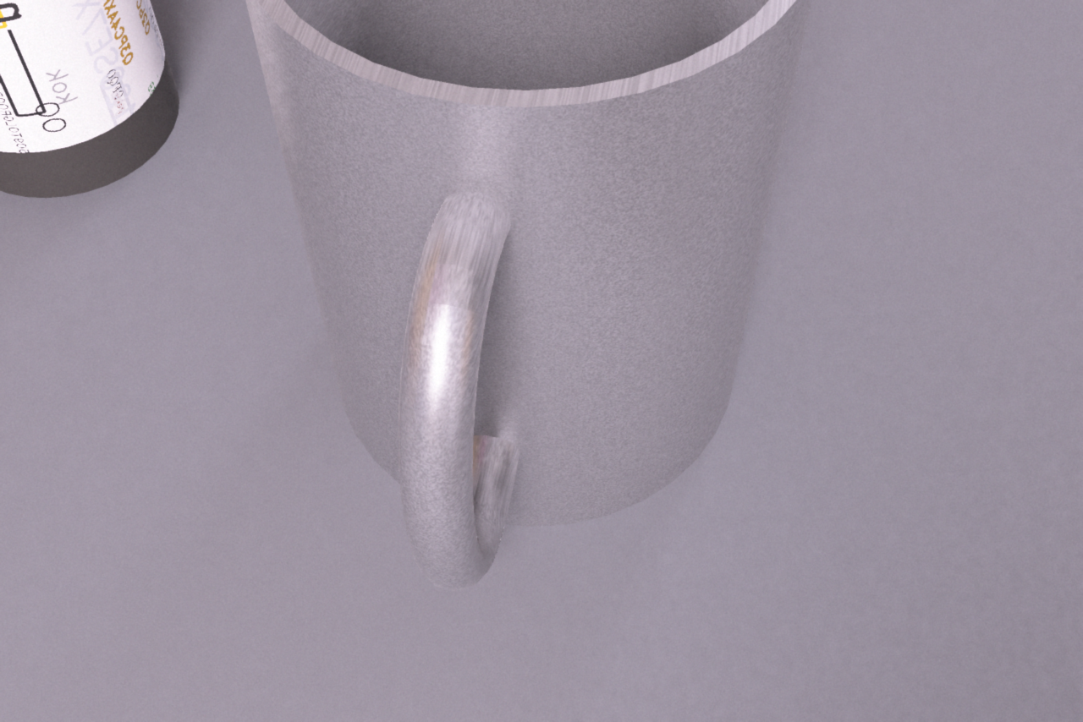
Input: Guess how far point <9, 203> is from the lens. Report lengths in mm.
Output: 301 millimetres
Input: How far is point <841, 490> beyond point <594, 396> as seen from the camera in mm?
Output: 39 millimetres
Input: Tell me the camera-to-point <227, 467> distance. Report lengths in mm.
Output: 260 millimetres
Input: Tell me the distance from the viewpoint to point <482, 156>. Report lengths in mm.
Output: 169 millimetres
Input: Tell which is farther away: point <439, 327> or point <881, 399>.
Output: point <881, 399>
